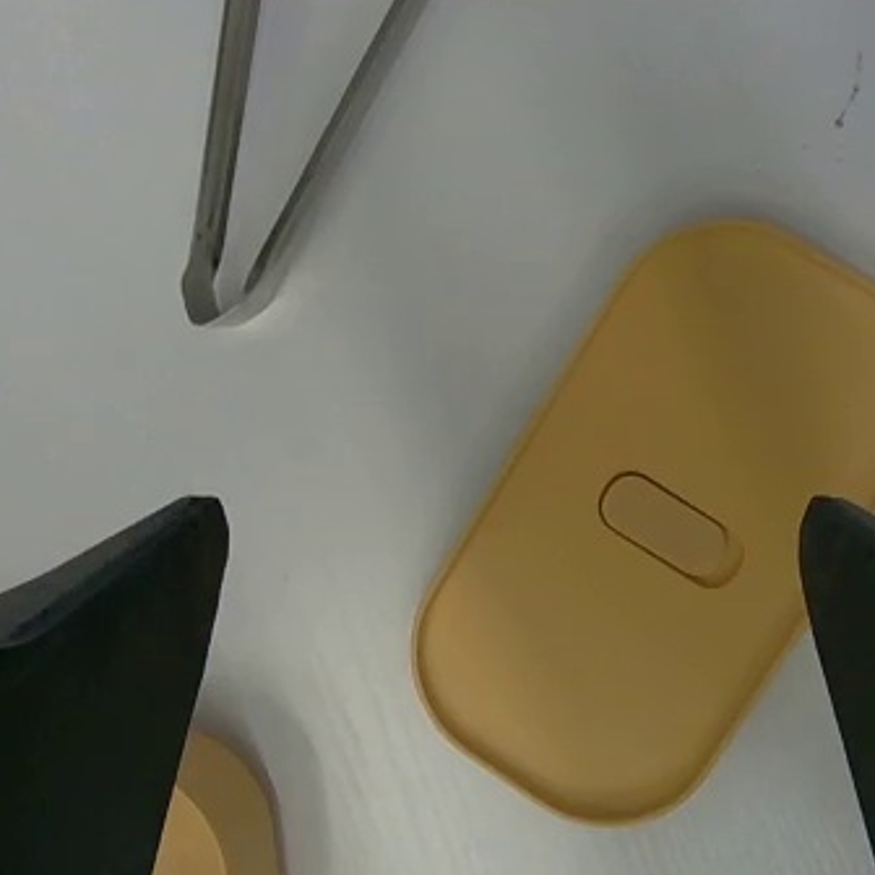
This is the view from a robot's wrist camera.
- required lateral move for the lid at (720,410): right
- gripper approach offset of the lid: 114 mm
